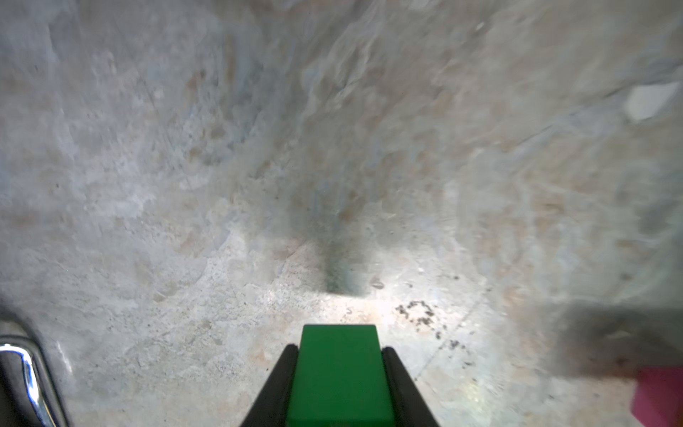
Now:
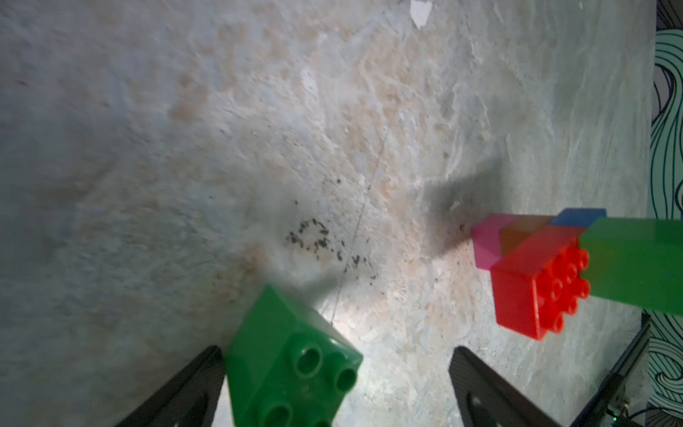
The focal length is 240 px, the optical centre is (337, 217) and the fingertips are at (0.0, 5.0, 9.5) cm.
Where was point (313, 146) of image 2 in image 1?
[438, 246]
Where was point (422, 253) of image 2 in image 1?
[539, 366]
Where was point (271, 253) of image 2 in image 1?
[381, 315]
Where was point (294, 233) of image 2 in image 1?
[403, 307]
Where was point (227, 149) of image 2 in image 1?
[368, 241]
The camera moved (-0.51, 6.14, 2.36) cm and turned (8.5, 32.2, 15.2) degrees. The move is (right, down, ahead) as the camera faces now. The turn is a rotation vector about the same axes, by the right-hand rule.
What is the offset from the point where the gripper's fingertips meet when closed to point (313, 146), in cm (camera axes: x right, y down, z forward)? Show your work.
In image 1: (438, 246)
Lens distortion: small
Corrected for the turn = (438, 246) rotated by (-8.5, -32.2, -15.2) degrees = (308, 271)
Disparity in y = 271 − 146 = 125 px
Pixels from centre = 271 − 217 = 54 px
Depth = (focal length × move down − pixels from centre × move ahead) / disparity = (240 × 6.14 − 54 × 2.36) / 125 = (1473.6 − 127.44) / 125 = 1346.16 / 125 = 10.8 cm
Right of the camera ≈ -1.1 cm
Down from the camera ≈ -3.0 cm
Offset = (right, down, depth) − fingertips = (-1.1, -3.0, 10.8) − (0.0, 5.0, 9.5) = (-1.1, -8.0, 1.3) cm
Between the fingers? no
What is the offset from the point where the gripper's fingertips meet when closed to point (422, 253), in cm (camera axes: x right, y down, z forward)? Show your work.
In image 1: (539, 366)
Lens distortion: small, but non-square pixels can throw off triangulation
Estimated depth ≈ 15.4 cm
Right of the camera = (x − centre x) × depth / focal length = (422 − 337) × 15.4 / 240 = 5.5 cm
Down from the camera = (y − centre y) × depth / focal length = (253 − 217) × 15.4 / 240 = 2.3 cm
Offset = (right, down, depth) − fingertips = (5.5, 2.3, 15.4) − (0.0, 5.0, 9.5) = (5.5, -2.7, 5.9) cm
Between the fingers? no
